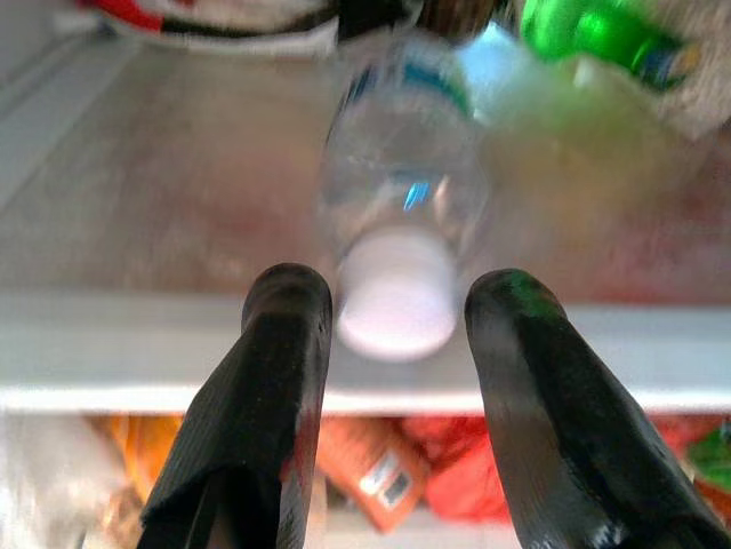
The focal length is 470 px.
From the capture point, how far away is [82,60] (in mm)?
240

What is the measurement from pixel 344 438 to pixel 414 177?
0.578 feet

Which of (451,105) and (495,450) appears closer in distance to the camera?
(495,450)

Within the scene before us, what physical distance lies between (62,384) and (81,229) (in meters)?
0.06

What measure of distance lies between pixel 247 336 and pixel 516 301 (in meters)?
0.05

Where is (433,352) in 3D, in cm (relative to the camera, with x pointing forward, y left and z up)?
(11.8, -1.6, -2.0)

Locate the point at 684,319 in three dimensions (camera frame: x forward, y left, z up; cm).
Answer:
(15.0, -10.2, -1.5)

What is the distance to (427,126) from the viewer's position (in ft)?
0.49

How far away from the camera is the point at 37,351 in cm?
11.1

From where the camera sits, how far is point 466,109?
17.2 centimetres

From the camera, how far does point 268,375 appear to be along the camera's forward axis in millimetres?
64

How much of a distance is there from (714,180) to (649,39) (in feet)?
0.32

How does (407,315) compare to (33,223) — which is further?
(33,223)

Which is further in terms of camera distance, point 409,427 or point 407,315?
point 409,427

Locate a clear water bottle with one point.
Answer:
(400,184)

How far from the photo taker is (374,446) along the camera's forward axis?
0.27m

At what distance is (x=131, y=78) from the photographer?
0.769ft

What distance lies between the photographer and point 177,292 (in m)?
0.13
